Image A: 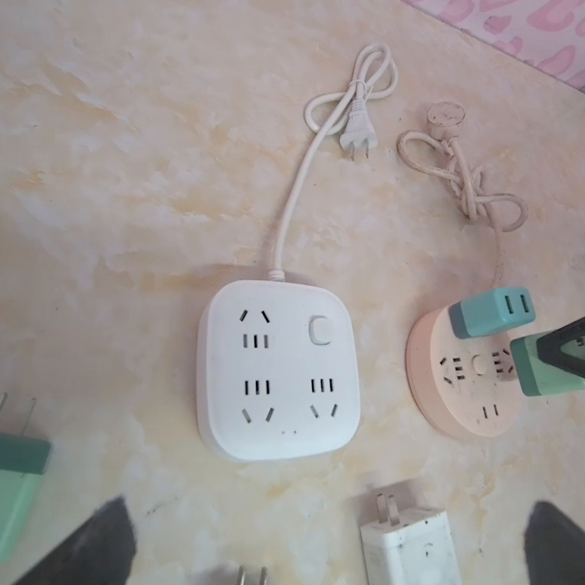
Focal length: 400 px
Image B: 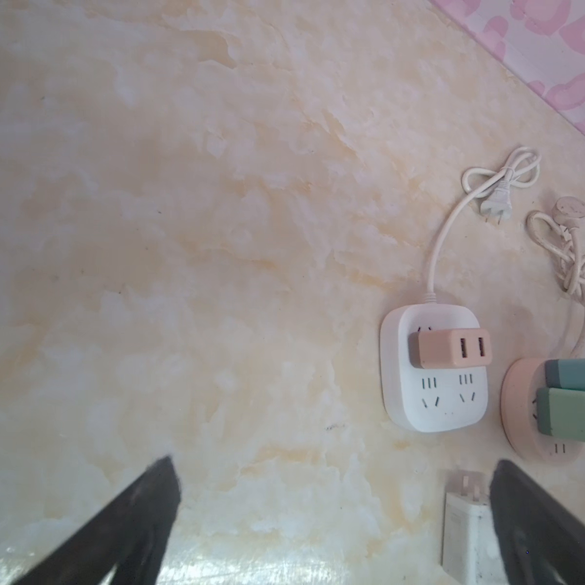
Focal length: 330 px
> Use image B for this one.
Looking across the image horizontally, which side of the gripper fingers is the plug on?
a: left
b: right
b: right
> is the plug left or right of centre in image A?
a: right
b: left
a: right
